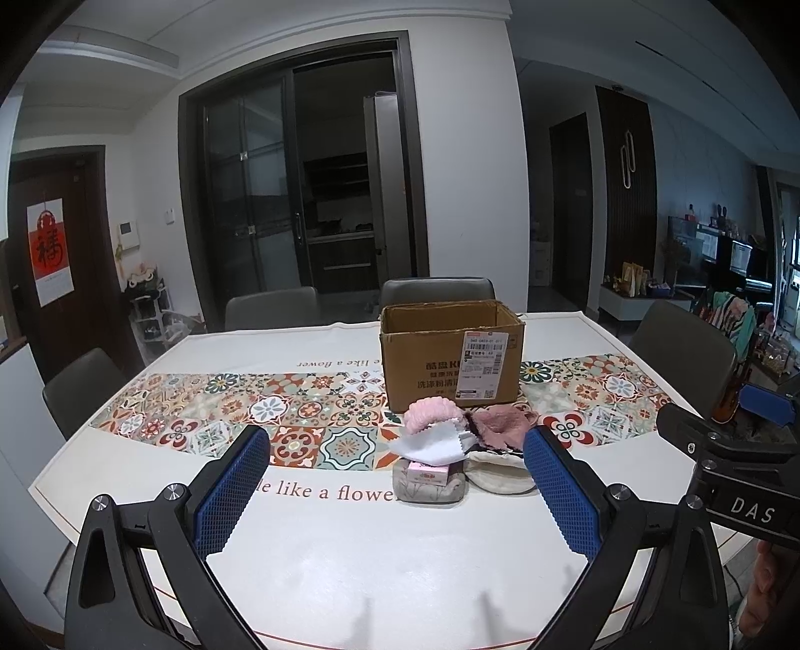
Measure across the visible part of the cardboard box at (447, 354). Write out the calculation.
Actual span ≈ 22.6 cm
Endpoints: (382, 359), (521, 350)
Apparent span = √((521 − 382)² + (359 − 350)²) = 139 px
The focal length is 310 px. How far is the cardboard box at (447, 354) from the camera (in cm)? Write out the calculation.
Depth = focal length × actual span ÷ apparent span = 310 × 22.6 ÷ 139 = 50.4 cm
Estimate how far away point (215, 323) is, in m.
1.93
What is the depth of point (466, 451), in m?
0.37
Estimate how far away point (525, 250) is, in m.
1.58
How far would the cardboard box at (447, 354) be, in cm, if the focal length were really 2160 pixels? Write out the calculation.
Depth = focal length × actual span ÷ apparent span = 2160 × 22.6 ÷ 139 = 351.2 cm
